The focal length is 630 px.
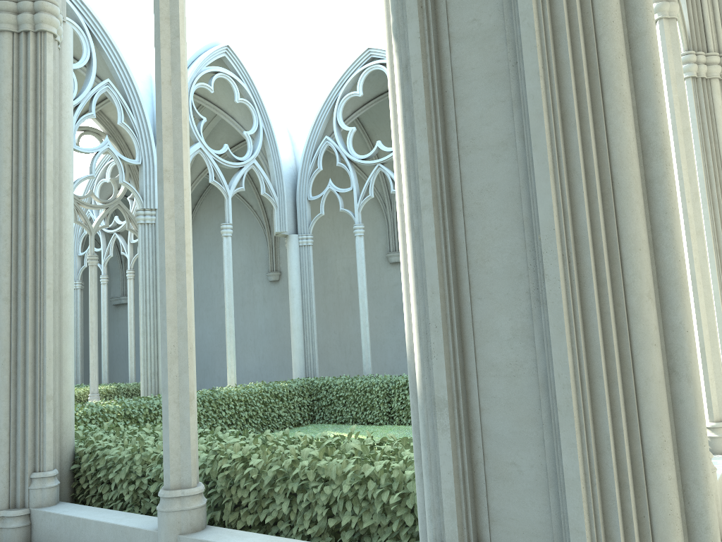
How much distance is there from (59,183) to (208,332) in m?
17.7

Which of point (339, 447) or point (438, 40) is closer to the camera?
point (438, 40)

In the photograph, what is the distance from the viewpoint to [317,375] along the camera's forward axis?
13.6 m

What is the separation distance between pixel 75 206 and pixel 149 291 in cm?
557

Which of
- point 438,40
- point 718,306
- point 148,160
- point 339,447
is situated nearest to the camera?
point 438,40

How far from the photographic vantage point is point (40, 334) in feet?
13.7

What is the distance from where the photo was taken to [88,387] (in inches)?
585

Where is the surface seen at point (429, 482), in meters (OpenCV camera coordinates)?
(0.24, 0.74, 2.18)

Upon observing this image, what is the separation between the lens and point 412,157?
7.57 ft

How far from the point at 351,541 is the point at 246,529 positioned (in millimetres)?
706

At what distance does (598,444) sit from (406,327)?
89 centimetres

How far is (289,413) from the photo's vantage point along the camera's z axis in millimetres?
11554

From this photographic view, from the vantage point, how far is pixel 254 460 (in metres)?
3.42

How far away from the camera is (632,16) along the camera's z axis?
2.10 m

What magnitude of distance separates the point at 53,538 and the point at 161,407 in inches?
226

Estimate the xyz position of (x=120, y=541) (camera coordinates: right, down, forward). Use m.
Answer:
(-1.32, 1.49, 3.44)

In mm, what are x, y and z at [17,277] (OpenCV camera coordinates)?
(-2311, 45, 4213)

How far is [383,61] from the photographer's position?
1304 centimetres

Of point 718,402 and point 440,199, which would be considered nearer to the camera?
point 440,199

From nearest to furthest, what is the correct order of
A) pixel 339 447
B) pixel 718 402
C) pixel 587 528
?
pixel 587 528
pixel 339 447
pixel 718 402

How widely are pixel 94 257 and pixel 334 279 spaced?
6.77 metres

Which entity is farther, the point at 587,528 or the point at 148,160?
the point at 148,160

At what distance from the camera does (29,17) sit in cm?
439
